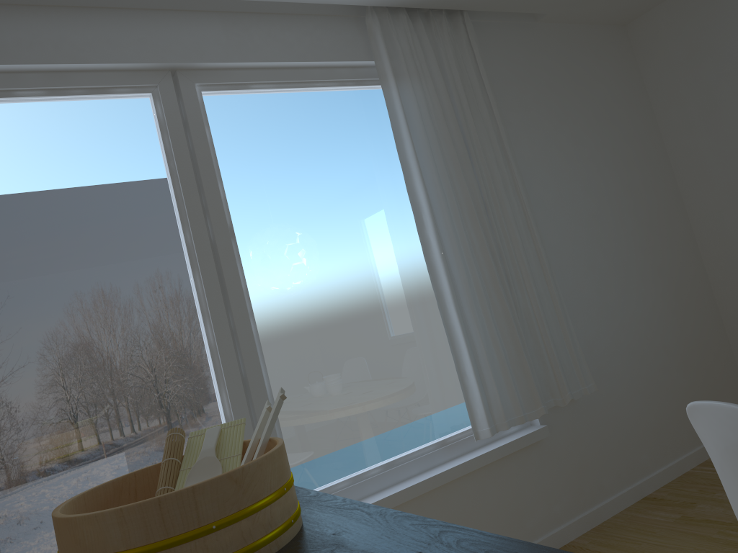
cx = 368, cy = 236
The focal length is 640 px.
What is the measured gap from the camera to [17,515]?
2.08 meters

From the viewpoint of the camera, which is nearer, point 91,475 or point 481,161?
point 91,475

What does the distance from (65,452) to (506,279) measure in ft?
6.55

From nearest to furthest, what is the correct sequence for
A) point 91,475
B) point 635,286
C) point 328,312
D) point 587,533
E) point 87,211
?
point 91,475, point 87,211, point 328,312, point 587,533, point 635,286

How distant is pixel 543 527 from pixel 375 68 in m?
2.34

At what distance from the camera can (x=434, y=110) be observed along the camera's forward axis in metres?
3.16

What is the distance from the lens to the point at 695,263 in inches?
158

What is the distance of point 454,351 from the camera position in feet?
9.56

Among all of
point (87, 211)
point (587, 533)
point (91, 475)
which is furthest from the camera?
point (587, 533)

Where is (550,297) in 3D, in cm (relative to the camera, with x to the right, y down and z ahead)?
(93, 31, 325)

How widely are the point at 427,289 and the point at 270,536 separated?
2.18m

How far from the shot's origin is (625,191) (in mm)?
3850

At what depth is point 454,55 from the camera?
3319 mm

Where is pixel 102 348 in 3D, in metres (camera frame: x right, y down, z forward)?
(-0.97, 0.41, 2.32)

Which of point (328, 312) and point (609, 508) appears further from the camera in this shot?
point (609, 508)

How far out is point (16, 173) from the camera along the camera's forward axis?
232 centimetres

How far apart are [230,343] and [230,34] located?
1329 mm

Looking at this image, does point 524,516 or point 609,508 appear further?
point 609,508

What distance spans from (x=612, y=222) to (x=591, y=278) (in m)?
0.42

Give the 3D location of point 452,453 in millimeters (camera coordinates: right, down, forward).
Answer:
(378, 985, 2894)

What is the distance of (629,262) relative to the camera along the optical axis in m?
3.71

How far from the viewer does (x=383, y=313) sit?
2.93 metres

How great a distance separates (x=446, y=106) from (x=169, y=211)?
146 centimetres
